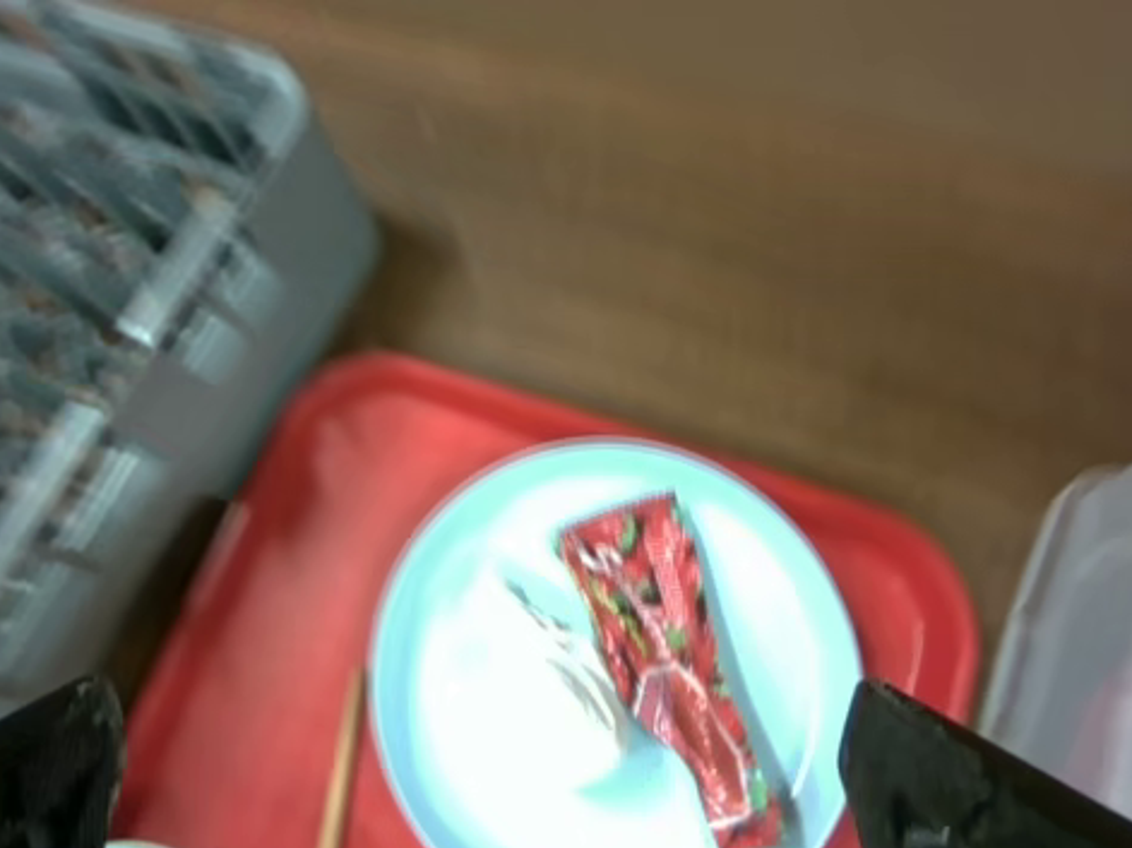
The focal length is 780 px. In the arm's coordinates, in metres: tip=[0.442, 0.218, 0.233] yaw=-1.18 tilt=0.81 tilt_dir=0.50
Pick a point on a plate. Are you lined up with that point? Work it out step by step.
Plate: pixel (484, 808)
Where the gripper would land if it went straight down: (542, 732)
Gap right in the image ≈ -0.024 m
Gap up in the image ≈ -0.028 m
Image right, in the arm's axes = (cos(yaw), sin(yaw)) = (cos(-1.18), sin(-1.18)) = (0.381, -0.925)
Image up, in the arm's axes = (-sin(yaw), cos(yaw)) = (0.925, 0.381)
Move = gap right · image right + gap up · image up = -0.024 · (0.381, -0.925) + (-0.028) · (0.925, 0.381) = (-0.035, 0.012) m
New position = tip + move = (0.442, 0.218) + (-0.035, 0.012) = (0.407, 0.230) m
Length of the move = √((-0.035)² + 0.012²) = 0.037 m
Lined up (within 0.02 m)? 0.037 ≥ 0.02, so no
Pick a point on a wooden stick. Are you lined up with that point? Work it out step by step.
Wooden stick: pixel (335, 808)
Where the gripper would land if it went straight down: (542, 732)
Gap right in the image ≈ -0.083 m
Gap up in the image ≈ -0.029 m
Image right, in the arm's axes = (cos(yaw), sin(yaw)) = (cos(-1.18), sin(-1.18)) = (0.381, -0.925)
Image up, in the arm's axes = (-sin(yaw), cos(yaw)) = (0.925, 0.381)
Move = gap right · image right + gap up · image up = -0.083 · (0.381, -0.925) + (-0.029) · (0.925, 0.381) = (-0.058, 0.066) m
New position = tip + move = (0.442, 0.218) + (-0.058, 0.066) = (0.384, 0.284) m
Length of the move = √((-0.058)² + 0.066²) = 0.088 m
Lined up (within 0.02 m)? 0.088 ≥ 0.02, so no
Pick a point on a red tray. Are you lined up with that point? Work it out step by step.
Red tray: pixel (395, 428)
Where the gripper would land if it went straight down: (542, 732)
Gap right in the image ≈ -0.068 m
Gap up in the image ≈ 0.133 m
Image right, in the arm's axes = (cos(yaw), sin(yaw)) = (cos(-1.18), sin(-1.18)) = (0.381, -0.925)
Image up, in the arm's axes = (-sin(yaw), cos(yaw)) = (0.925, 0.381)
Move = gap right · image right + gap up · image up = -0.068 · (0.381, -0.925) + 0.133 · (0.925, 0.381) = (0.097, 0.114) m
New position = tip + move = (0.442, 0.218) + (0.097, 0.114) = (0.539, 0.332) m
Length of the move = √(0.097² + 0.114²) = 0.150 m
Lined up (within 0.02 m)? 0.150 ≥ 0.02, so no
